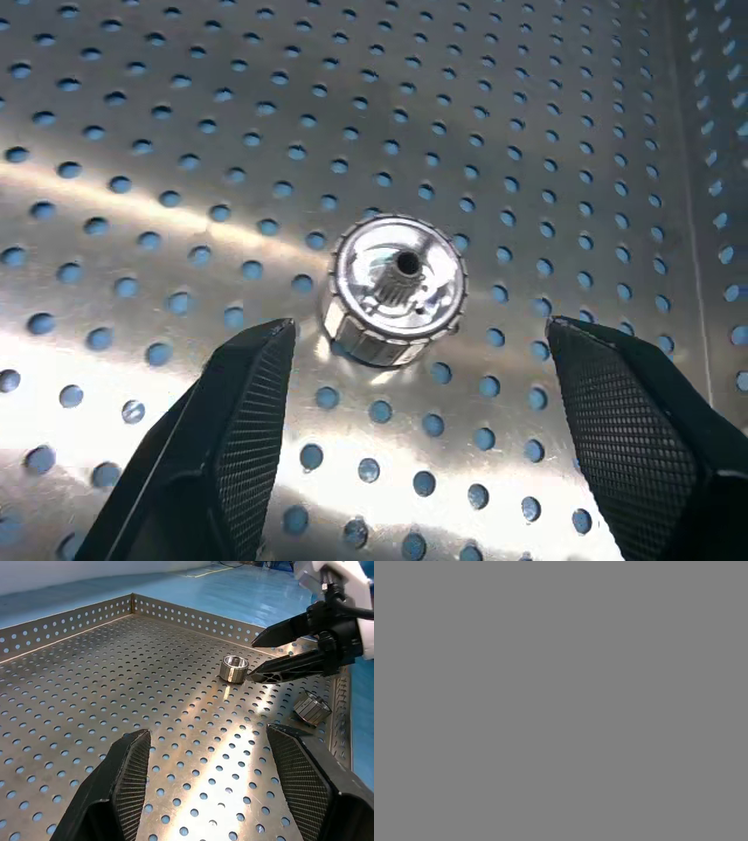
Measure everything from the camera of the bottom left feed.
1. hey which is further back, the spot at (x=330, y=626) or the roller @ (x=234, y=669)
the roller @ (x=234, y=669)
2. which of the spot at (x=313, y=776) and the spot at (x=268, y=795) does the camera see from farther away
the spot at (x=268, y=795)
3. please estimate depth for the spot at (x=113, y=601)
~0.421 metres
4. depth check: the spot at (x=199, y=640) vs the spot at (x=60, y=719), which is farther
the spot at (x=199, y=640)
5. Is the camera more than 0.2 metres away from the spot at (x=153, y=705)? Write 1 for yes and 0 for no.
1
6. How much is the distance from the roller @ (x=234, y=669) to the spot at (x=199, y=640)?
~0.134 metres
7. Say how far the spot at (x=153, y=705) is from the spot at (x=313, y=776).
~0.199 metres
